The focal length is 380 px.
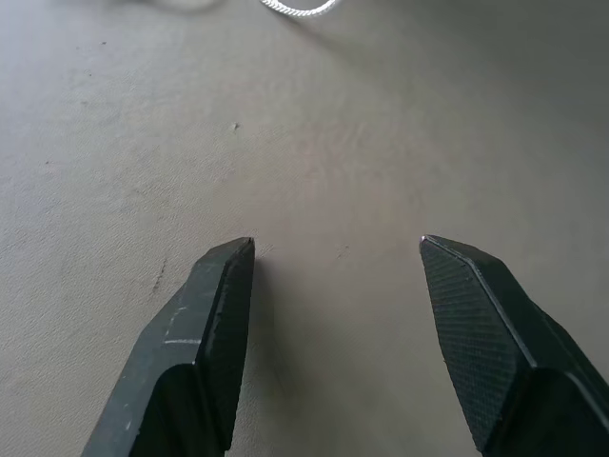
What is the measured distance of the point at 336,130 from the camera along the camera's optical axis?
0.130 m

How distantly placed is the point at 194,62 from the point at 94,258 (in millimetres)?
78

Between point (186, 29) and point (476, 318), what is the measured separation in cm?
13.8

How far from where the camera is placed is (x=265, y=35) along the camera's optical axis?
0.472 feet

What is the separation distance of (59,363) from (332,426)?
0.219ft

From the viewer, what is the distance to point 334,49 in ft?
0.479

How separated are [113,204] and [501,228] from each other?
0.120 m

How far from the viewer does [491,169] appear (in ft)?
0.430

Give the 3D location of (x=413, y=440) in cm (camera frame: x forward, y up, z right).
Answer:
(8.9, -5.0, 2.6)

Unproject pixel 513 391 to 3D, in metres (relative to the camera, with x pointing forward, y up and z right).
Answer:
(0.060, -0.026, 0.034)

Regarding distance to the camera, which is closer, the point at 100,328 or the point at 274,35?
the point at 100,328

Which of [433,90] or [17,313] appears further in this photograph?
[433,90]

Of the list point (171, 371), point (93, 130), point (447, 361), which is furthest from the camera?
point (93, 130)

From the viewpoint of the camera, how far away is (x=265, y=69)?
0.451ft

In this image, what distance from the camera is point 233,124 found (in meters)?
0.125

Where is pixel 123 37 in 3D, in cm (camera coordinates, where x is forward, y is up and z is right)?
(13.4, 6.9, -6.5)

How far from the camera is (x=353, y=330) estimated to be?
0.331 ft

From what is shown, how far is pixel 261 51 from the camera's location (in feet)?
0.461

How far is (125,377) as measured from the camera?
2.32 inches

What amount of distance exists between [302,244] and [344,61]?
0.078 metres

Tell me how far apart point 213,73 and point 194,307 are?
0.316ft

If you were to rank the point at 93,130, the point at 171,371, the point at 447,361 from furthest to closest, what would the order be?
the point at 93,130, the point at 447,361, the point at 171,371

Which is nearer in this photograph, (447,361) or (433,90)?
(447,361)
